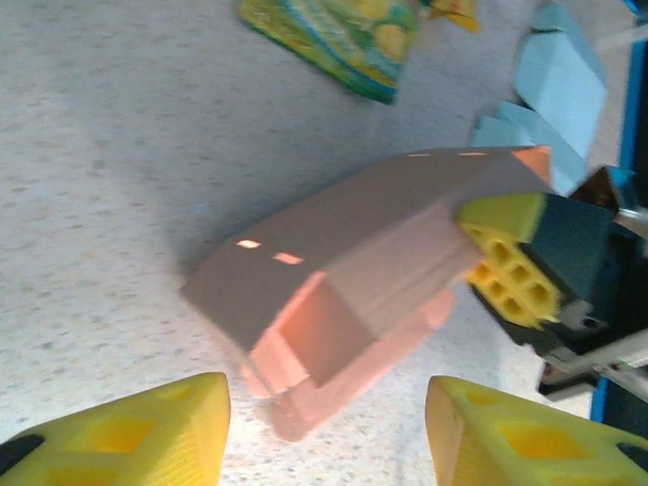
(1) I'm trying to figure out if pixel 349,408 or pixel 50,48 is closer to the camera. Which? Format: JSON
Solution: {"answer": "pixel 50,48"}
(2) Depth ordering question: pixel 574,270 in front of pixel 293,475 relative to the camera? Format: JSON
Solution: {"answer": true}
(3) What distance is pixel 444,389 from the camera at? (in metres) Format: JSON
Solution: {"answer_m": 0.080}
(4) In this picture, how far from the camera is pixel 391,104? (in metres) Format: JSON
Solution: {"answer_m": 0.363}
(5) How far from the camera would you say pixel 393,403 is? (in metres) Format: JSON
Solution: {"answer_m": 0.385}
